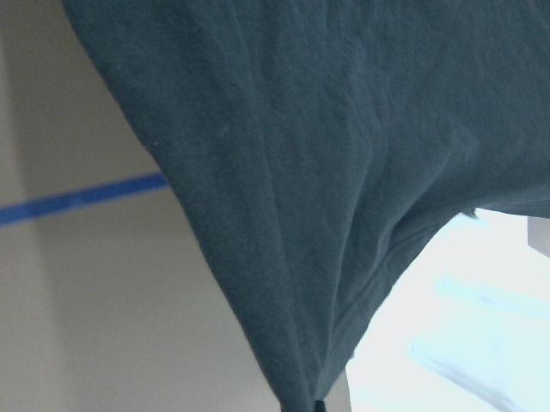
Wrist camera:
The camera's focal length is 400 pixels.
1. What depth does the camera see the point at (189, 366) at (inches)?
10.7
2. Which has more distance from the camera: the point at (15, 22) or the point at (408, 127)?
point at (408, 127)
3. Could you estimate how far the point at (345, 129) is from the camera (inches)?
8.7
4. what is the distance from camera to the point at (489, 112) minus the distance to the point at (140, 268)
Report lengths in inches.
1.7
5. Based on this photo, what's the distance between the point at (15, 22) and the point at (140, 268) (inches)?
5.7
